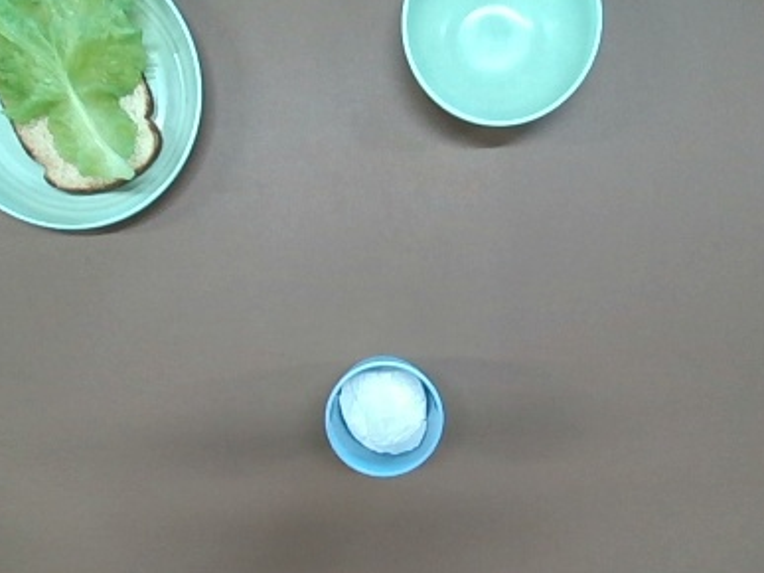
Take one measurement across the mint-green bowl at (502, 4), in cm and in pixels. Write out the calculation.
True size ≈ 13.5 cm
Edges: (401, 20), (601, 20)
Apparent size = 601 − 401 = 200 px
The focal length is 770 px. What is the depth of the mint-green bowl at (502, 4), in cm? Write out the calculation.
Depth = focal length × true size ÷ apparent size = 770 × 13.5 ÷ 200 = 52.0 cm
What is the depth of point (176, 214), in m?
0.59
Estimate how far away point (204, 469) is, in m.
0.62
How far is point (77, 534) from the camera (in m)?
0.63
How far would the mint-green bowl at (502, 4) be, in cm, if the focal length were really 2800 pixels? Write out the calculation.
Depth = focal length × true size ÷ apparent size = 2800 × 13.5 ÷ 200 = 189.0 cm
